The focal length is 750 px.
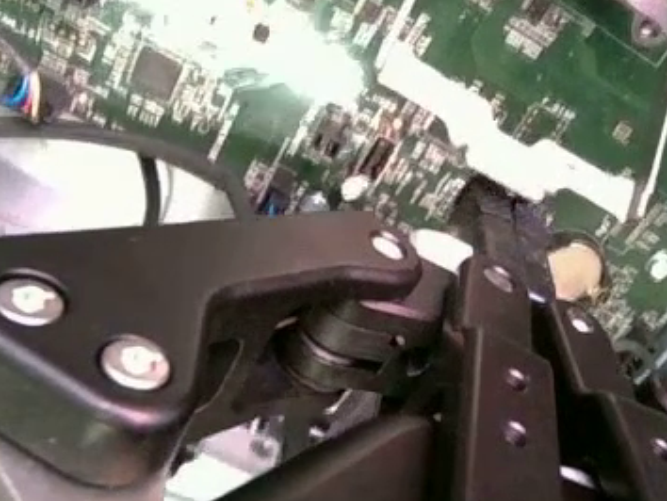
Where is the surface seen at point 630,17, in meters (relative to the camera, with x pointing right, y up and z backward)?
(0.072, 0.057, -0.176)

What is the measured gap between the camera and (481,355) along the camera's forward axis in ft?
0.30

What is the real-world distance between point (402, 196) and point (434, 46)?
4.3 cm

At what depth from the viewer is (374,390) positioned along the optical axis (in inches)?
4.49

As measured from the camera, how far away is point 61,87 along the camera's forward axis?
20.5 cm

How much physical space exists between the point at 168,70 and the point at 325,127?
4.2cm

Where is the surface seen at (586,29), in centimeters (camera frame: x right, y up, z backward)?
(6.2, 5.4, -17.9)

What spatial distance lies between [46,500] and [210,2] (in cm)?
14.6

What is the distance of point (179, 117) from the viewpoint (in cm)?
20.5

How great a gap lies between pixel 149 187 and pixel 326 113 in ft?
0.19

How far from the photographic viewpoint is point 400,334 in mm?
113

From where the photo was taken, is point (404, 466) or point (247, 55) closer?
point (404, 466)

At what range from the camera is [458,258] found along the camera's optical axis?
13.8 cm

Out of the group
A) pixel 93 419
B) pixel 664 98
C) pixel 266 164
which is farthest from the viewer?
pixel 266 164

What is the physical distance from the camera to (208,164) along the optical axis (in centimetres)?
19.8

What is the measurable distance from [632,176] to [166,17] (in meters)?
0.13

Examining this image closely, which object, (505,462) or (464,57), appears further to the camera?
(464,57)

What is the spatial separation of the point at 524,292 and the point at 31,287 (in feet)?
0.26

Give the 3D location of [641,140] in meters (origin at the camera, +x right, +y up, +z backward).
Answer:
(0.081, 0.029, -0.191)

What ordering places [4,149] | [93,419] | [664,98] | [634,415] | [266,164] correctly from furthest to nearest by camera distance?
1. [4,149]
2. [266,164]
3. [664,98]
4. [634,415]
5. [93,419]

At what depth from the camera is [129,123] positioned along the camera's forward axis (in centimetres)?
20.8

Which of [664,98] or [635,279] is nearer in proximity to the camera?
[664,98]

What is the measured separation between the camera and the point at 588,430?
96 millimetres
